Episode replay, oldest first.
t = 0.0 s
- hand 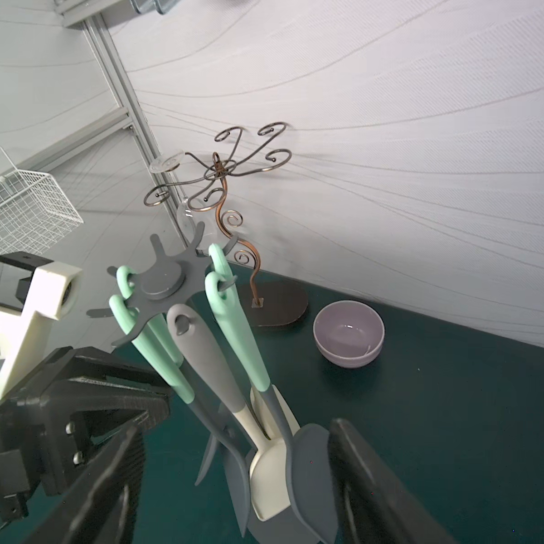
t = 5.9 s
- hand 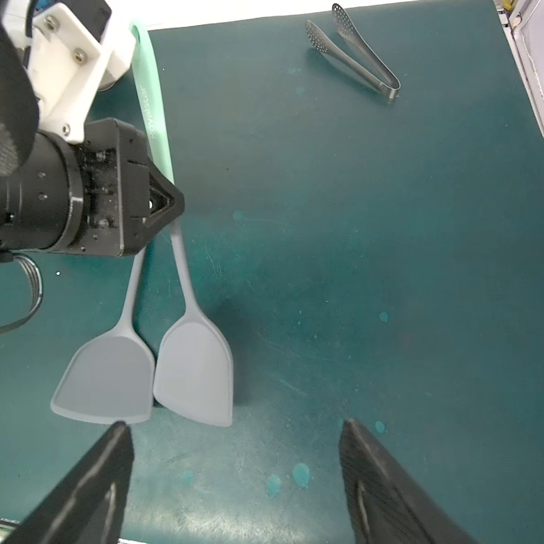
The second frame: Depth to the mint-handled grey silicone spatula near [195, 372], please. 33.4 cm
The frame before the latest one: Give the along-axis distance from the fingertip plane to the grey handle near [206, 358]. 8.6 cm
